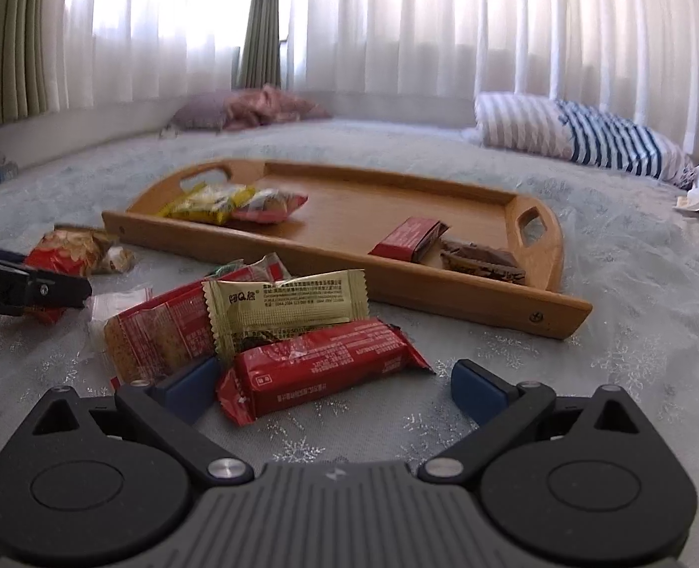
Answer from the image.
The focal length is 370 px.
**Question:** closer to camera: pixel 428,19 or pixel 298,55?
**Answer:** Pixel 428,19

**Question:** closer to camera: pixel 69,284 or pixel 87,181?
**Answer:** Pixel 69,284

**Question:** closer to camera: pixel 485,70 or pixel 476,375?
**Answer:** Pixel 476,375

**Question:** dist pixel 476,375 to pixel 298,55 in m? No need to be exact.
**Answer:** About 1.9 metres

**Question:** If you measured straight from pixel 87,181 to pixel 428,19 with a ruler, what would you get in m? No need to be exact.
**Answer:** About 1.6 metres

